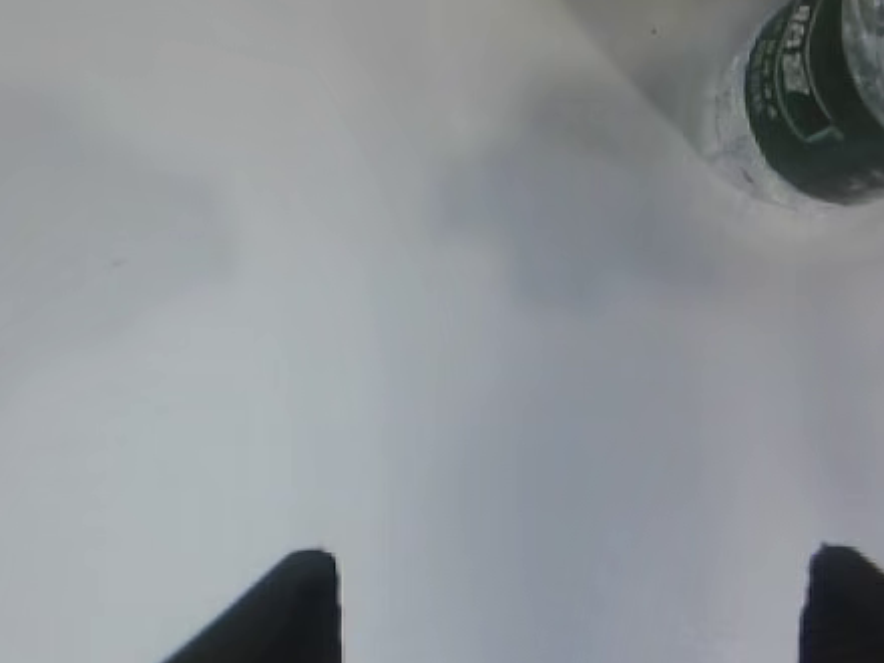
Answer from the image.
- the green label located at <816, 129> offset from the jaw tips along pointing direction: 14 cm
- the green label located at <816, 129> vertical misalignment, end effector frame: 4 cm up
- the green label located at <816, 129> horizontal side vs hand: Right
